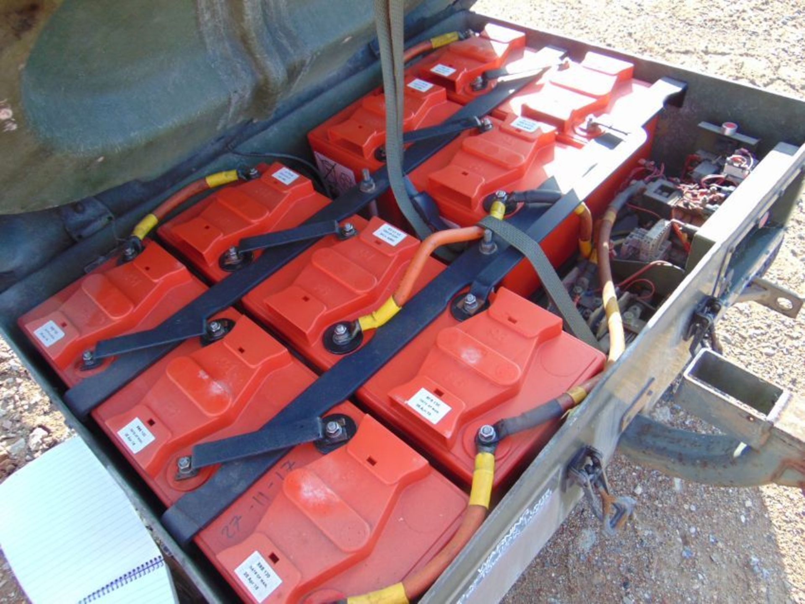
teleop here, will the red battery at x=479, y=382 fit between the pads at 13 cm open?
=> No
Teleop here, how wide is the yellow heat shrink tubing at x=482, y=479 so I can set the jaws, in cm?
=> 2.0 cm
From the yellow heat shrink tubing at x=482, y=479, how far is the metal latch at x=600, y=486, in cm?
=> 15.7 cm
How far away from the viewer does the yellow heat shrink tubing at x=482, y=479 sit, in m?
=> 0.949 m
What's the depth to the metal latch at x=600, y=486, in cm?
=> 102.0 cm
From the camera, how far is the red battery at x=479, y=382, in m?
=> 1.033 m
